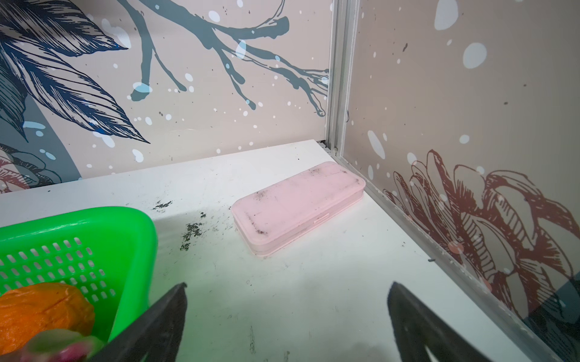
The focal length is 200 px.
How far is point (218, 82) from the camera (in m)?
0.42
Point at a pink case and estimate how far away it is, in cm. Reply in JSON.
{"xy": [276, 214], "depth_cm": 26.9}
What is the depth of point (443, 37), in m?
0.24
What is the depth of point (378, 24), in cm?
33.8
